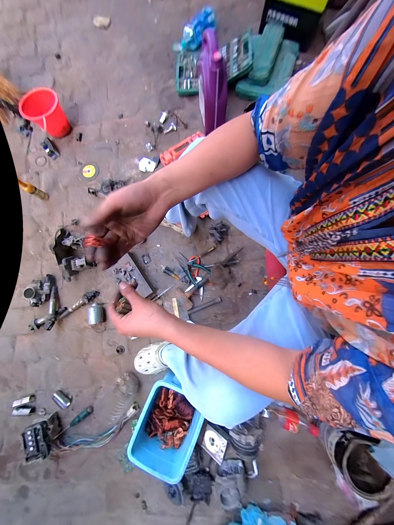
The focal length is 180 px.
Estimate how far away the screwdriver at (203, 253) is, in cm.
81.0
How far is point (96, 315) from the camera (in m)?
0.74
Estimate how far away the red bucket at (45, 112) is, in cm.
85.0
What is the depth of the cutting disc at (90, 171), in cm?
88.2
